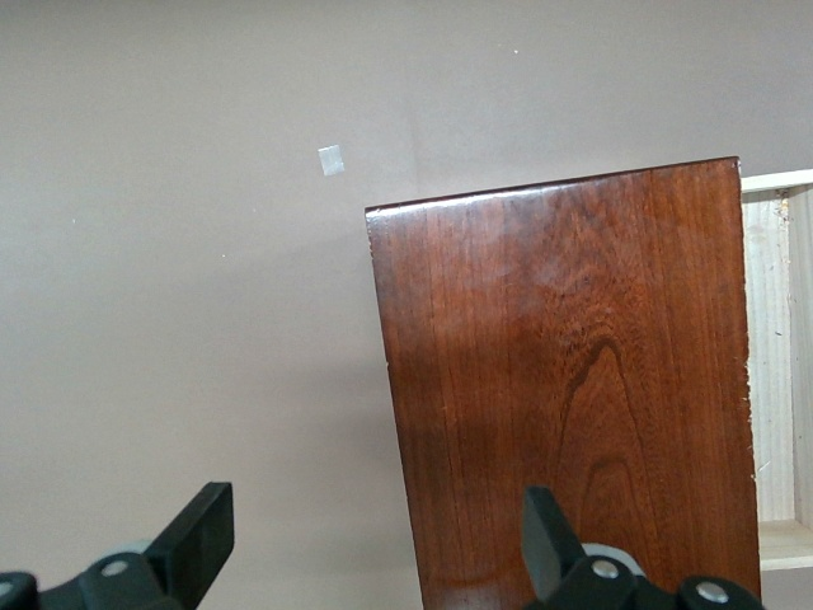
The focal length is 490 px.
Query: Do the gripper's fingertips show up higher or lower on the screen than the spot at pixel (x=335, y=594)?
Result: higher
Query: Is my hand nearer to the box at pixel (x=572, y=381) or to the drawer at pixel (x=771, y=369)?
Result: box
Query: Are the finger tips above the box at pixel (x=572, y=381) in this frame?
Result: no
